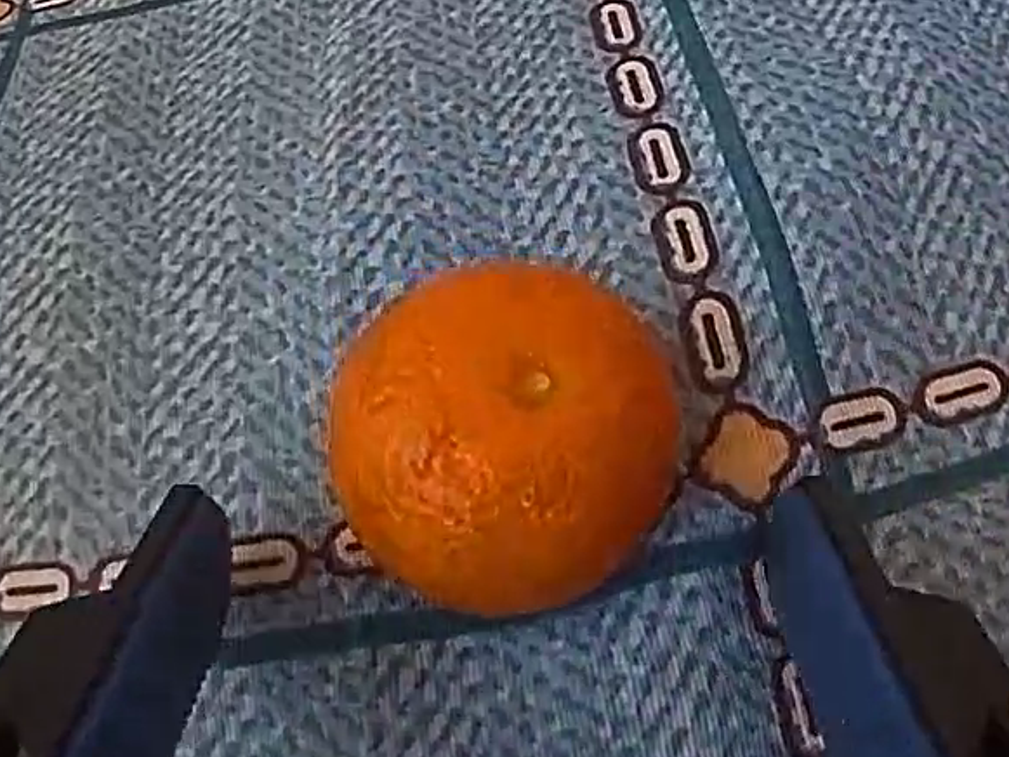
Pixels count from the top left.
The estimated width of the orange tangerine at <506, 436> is 4.0 centimetres.
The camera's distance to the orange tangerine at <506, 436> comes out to 10.4 centimetres.
